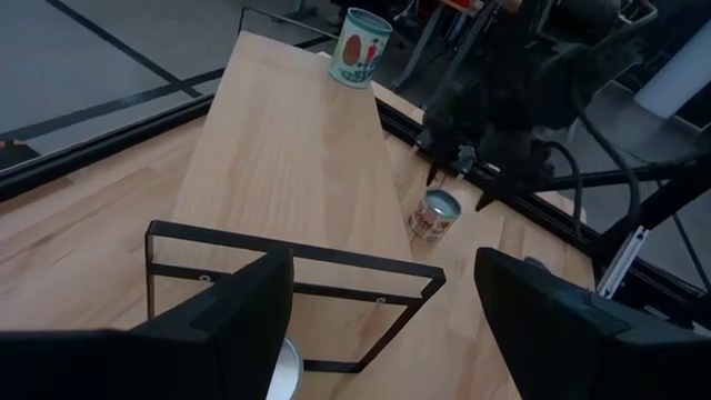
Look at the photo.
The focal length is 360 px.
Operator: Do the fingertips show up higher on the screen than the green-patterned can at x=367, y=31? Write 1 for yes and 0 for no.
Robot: 0
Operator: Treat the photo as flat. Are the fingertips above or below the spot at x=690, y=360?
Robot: above
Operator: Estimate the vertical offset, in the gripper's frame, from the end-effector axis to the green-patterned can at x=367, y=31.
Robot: up by 106 mm
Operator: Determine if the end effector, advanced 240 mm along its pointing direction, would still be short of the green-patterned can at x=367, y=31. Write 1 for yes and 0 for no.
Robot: 1
